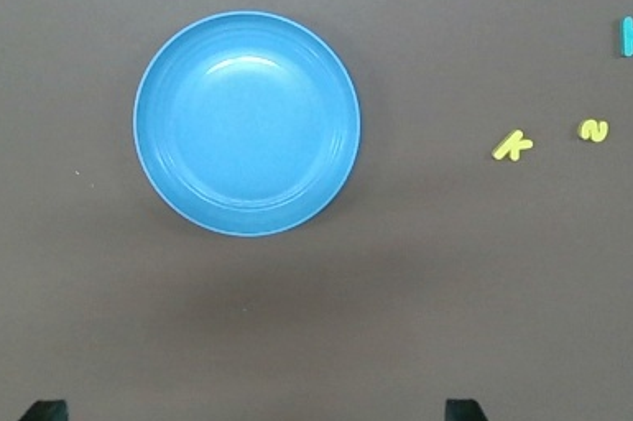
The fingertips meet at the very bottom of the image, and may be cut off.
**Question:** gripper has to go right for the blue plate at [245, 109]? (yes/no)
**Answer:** No

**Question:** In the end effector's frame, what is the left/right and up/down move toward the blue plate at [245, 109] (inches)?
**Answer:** The sideways and vertical offset from the gripper's axis to the blue plate at [245, 109] is 1.5 inches left and 3.3 inches up.

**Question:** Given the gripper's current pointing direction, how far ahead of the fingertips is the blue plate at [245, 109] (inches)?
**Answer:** To be level with the blue plate at [245, 109], the gripper must still advance 16.3 inches.

